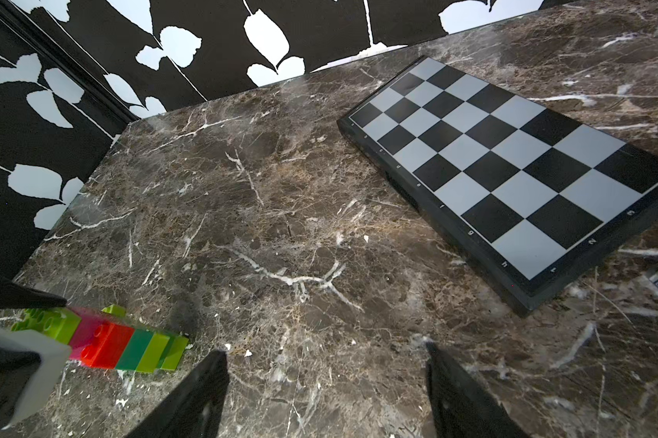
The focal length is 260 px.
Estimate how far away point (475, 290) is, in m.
0.219
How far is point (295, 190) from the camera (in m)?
0.358
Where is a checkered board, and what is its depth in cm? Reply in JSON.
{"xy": [533, 190], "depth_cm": 21.2}
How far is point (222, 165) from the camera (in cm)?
45.8
